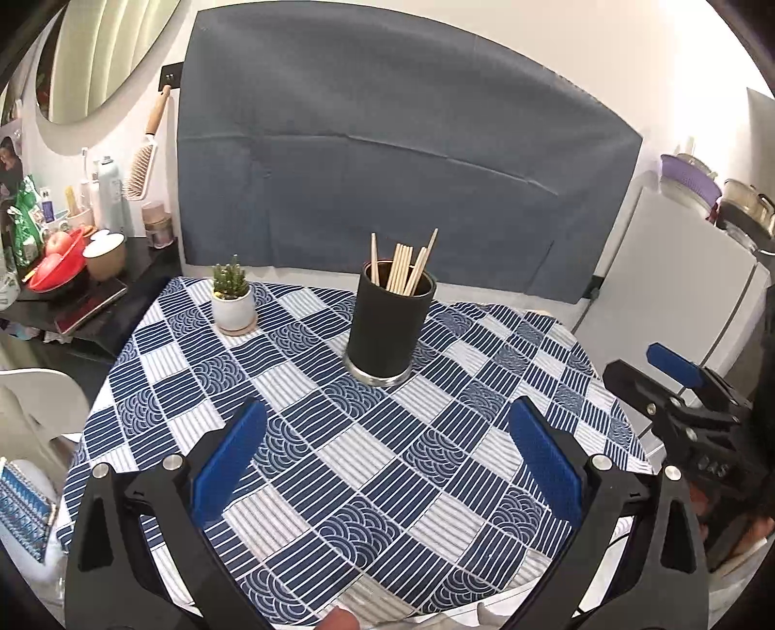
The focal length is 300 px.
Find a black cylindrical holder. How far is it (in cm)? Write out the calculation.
Position in the image: (388, 329)
Endpoints: (352, 320), (420, 333)
Apparent span = √((420 − 352)² + (333 − 320)²) = 69 px
True span ≈ 9.8 cm
Depth = focal length × true span / apparent span = 300 × 9.8 / 69 = 42.6 cm
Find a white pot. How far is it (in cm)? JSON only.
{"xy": [233, 298], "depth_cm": 44.3}
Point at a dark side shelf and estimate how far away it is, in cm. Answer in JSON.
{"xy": [144, 278], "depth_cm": 44.5}
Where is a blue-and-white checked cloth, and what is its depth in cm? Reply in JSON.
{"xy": [339, 451], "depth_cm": 35.0}
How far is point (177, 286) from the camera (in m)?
0.529
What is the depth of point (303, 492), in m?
0.294
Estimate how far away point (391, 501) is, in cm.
30.7
